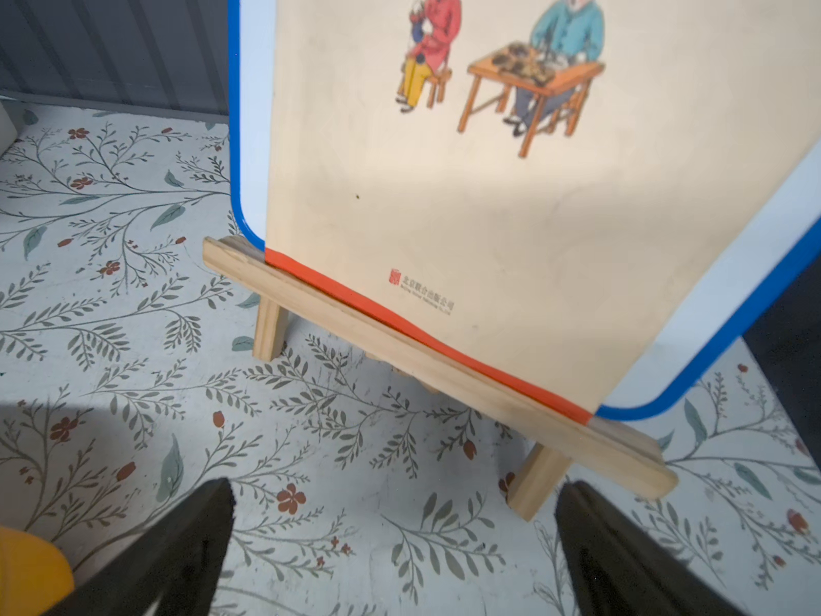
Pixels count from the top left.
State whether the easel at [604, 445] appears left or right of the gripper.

right

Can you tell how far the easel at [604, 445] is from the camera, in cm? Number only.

13

